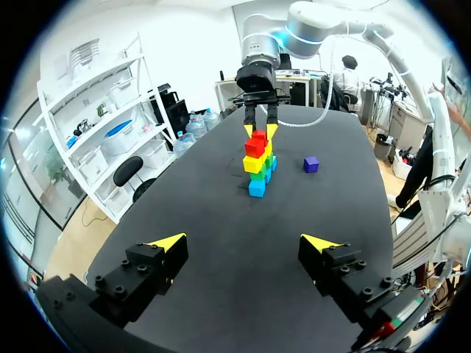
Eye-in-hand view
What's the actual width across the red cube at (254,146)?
roughly 4.0 cm
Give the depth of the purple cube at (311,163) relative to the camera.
Roughly 36.8 cm from the viewpoint.
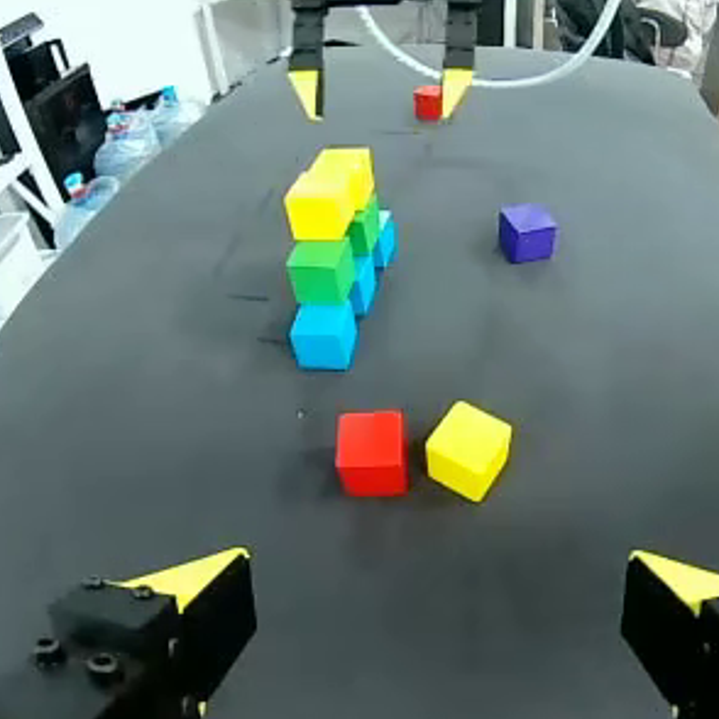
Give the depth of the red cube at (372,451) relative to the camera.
Roughly 23.8 cm from the viewpoint.
